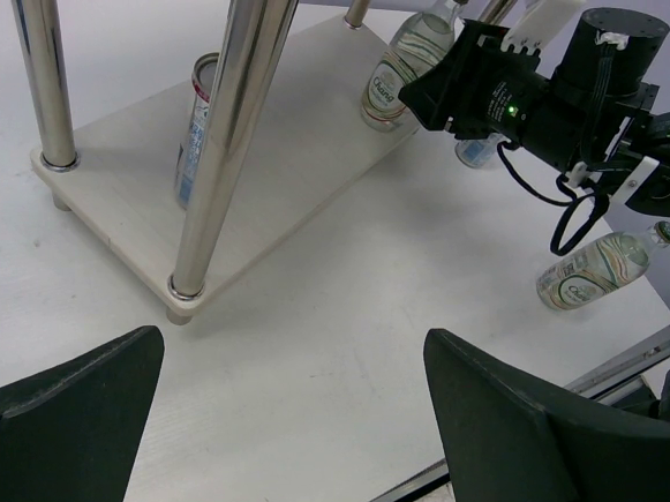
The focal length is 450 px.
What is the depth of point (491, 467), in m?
0.096
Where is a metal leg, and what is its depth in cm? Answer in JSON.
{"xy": [36, 16], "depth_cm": 26.6}
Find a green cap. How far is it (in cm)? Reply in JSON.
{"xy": [667, 231], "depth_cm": 48.3}
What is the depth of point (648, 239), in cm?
49.8
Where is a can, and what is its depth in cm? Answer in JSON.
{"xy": [203, 75], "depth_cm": 30.6}
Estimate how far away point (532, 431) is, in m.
0.078
